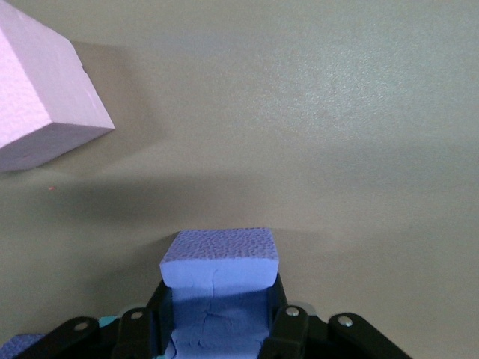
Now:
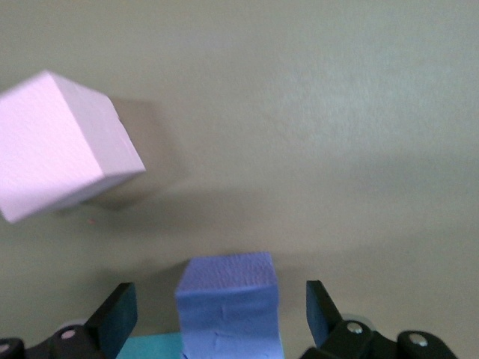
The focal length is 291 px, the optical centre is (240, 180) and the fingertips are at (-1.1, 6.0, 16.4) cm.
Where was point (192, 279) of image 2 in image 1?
[181, 250]
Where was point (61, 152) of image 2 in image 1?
out of view
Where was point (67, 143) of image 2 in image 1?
[3, 79]
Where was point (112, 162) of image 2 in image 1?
[67, 110]
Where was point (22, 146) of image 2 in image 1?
out of view
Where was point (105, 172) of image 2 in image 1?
[54, 119]
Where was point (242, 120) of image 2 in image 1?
[228, 74]
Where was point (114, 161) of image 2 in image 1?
[69, 110]
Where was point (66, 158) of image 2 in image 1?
[2, 99]
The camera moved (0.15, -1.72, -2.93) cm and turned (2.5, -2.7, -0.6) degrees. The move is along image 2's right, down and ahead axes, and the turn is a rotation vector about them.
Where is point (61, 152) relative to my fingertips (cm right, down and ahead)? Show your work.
In image 1: out of view, so can't triangulate
Depth ≈ 15.1 cm
Right of the camera = (x - centre x) × depth / focal length = (61 - 240) × 15.1 / 291 = -9.3 cm
Down from the camera = (y - centre y) × depth / focal length = (152 - 180) × 15.1 / 291 = -1.5 cm
From the fingertips = (right, down, depth) - fingertips = (-9.3, -1.5, 15.1) - (-1.1, 6.0, 16.4) = (-8.2, -7.5, -1.3) cm
Is that point where the fingertips would close? no
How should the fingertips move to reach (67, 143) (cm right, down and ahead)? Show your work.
In image 1: (3, 79)
Lens distortion: small
With the camera's turn undone = (3, 79) rotated by (-2.5, 2.7, 0.6) degrees = (29, 94)
Disparity in y = 94 - 143 = -49 px
Pixels from centre = 94 - 180 = -86 px
Depth = (focal length × move down - pixels from centre × move ahead) / disparity = (291 × (-1.72) - (-86) × (-2.93)) / (-49) = (-500.52 - 251.98) / (-49) = -752.5 / (-49) = 15.4 cm
Right of the camera ≈ -9.3 cm
Down from the camera ≈ -2.0 cm
From the fingertips = (right, down, depth) - fingertips = (-9.3, -2.0, 15.4) - (-1.1, 6.0, 16.4) = (-8.2, -8.0, -1.0) cm
Is that point where the fingertips would close? no
